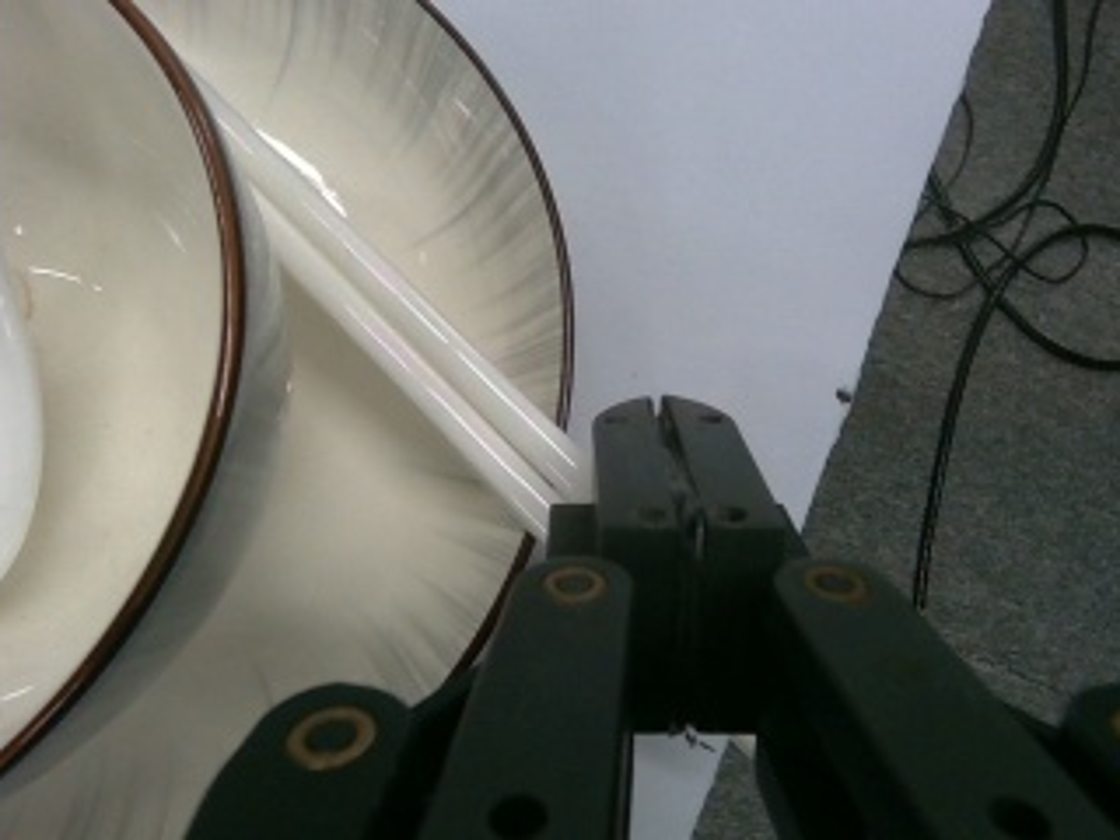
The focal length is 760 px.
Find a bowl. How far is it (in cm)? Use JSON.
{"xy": [127, 229], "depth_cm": 12.6}
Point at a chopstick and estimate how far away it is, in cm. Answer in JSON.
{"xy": [509, 442], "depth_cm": 11.3}
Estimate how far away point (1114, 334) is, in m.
0.908
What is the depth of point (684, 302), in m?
0.164
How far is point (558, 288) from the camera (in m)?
0.129
